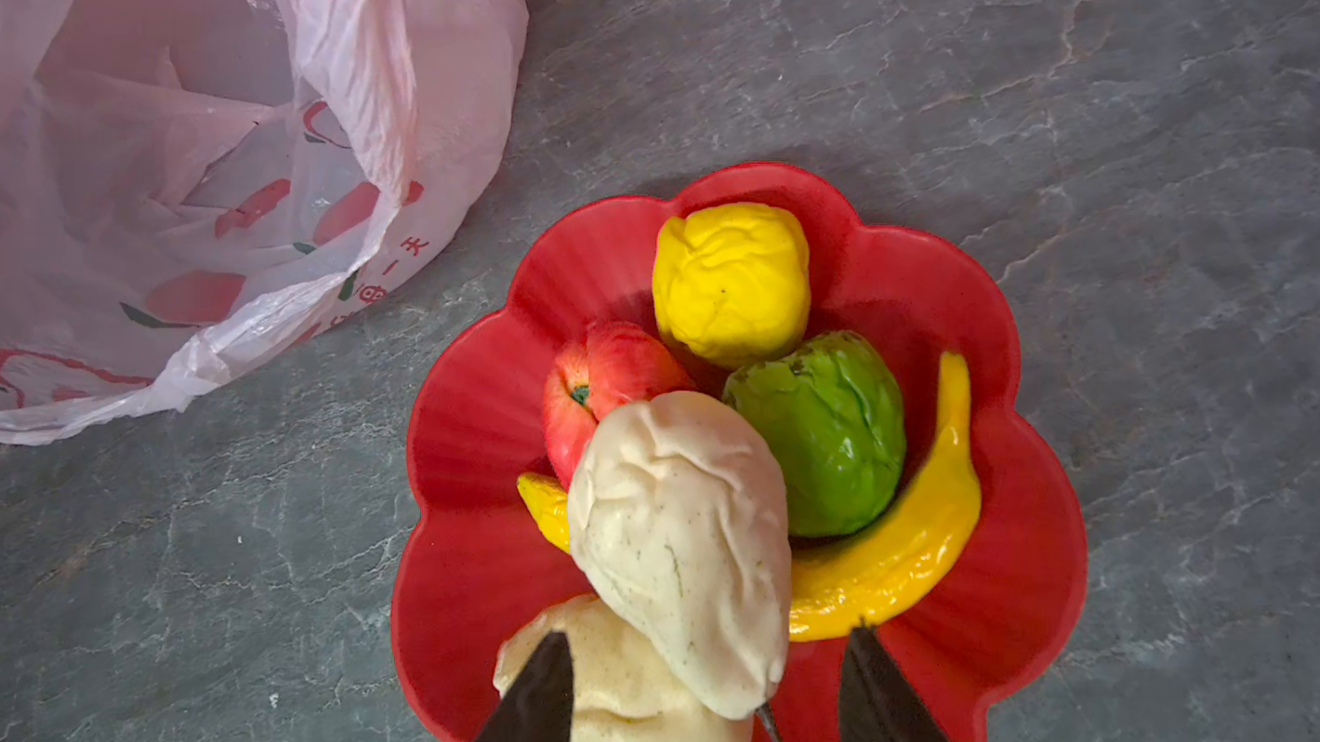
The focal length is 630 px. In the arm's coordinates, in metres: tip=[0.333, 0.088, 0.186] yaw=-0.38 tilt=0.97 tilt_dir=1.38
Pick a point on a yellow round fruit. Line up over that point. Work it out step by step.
Yellow round fruit: at (729, 272)
Where the gripper would land: (778, 666)
Gap right in the picture ~ -0.011 m
Gap up in the picture ~ 0.123 m
Picture right, in the arm's axes = (cos(yaw), sin(yaw)) = (cos(-0.38), sin(-0.38)) = (0.929, -0.371)
Picture up, in the arm's axes = (-sin(yaw), cos(yaw)) = (0.371, 0.929)
Move = gap right * picture right + gap up * picture up = -0.011 * (0.929, -0.371) + 0.123 * (0.371, 0.929) = (0.035, 0.118) m
Goal = tip + move = (0.333, 0.088) + (0.035, 0.118) = (0.368, 0.206) m
Length of the move = sqrt(0.035**2 + 0.118**2) = 0.123 m
Lined up already (within 0.02 m)? 0.123 >= 0.02, so no
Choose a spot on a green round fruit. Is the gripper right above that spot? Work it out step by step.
Green round fruit: at (822, 401)
Where the gripper would land: (778, 666)
Gap right in the picture ~ 0.017 m
Gap up in the picture ~ 0.075 m
Picture right, in the arm's axes = (cos(yaw), sin(yaw)) = (cos(-0.38), sin(-0.38)) = (0.929, -0.371)
Picture up, in the arm's axes = (-sin(yaw), cos(yaw)) = (0.371, 0.929)
Move = gap right * picture right + gap up * picture up = 0.017 * (0.929, -0.371) + 0.075 * (0.371, 0.929) = (0.044, 0.063) m
Goal = tip + move = (0.333, 0.088) + (0.044, 0.063) = (0.377, 0.151) m
Length of the move = sqrt(0.044**2 + 0.063**2) = 0.077 m
Lined up (within 0.02 m)? 0.077 >= 0.02, so no
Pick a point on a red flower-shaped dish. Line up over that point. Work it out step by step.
Red flower-shaped dish: at (903, 288)
Where the gripper would land: (778, 666)
Gap right in the picture ~ 0.053 m
Gap up in the picture ~ 0.128 m
Picture right, in the arm's axes = (cos(yaw), sin(yaw)) = (cos(-0.38), sin(-0.38)) = (0.929, -0.371)
Picture up, in the arm's axes = (-sin(yaw), cos(yaw)) = (0.371, 0.929)
Move = gap right * picture right + gap up * picture up = 0.053 * (0.929, -0.371) + 0.128 * (0.371, 0.929) = (0.097, 0.099) m
Goal = tip + move = (0.333, 0.088) + (0.097, 0.099) = (0.430, 0.187) m
Length of the move = sqrt(0.097**2 + 0.099**2) = 0.139 m
Lined up already (within 0.02 m)? 0.139 >= 0.02, so no
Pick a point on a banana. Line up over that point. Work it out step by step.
Banana: at (865, 575)
Where the gripper would land: (778, 666)
Gap right in the picture ~ 0.025 m
Gap up in the picture ~ 0.025 m
Picture right, in the arm's axes = (cos(yaw), sin(yaw)) = (cos(-0.38), sin(-0.38)) = (0.929, -0.371)
Picture up, in the arm's axes = (-sin(yaw), cos(yaw)) = (0.371, 0.929)
Move = gap right * picture right + gap up * picture up = 0.025 * (0.929, -0.371) + 0.025 * (0.371, 0.929) = (0.033, 0.014) m
Goal = tip + move = (0.333, 0.088) + (0.033, 0.014) = (0.366, 0.102) m
Length of the move = sqrt(0.033**2 + 0.014**2) = 0.036 m
Lined up already (within 0.02 m)? 0.036 >= 0.02, so no
